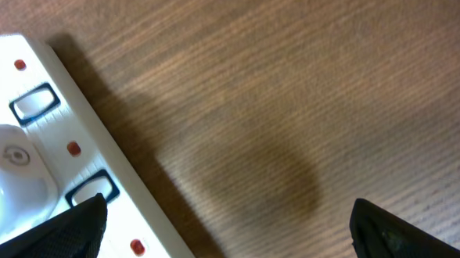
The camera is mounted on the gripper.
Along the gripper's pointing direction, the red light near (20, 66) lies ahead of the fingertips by 54 mm.
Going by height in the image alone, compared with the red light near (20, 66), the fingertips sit lower.
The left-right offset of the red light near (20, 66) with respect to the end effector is 106 mm left.
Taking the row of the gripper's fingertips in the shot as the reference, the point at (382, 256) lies below it.
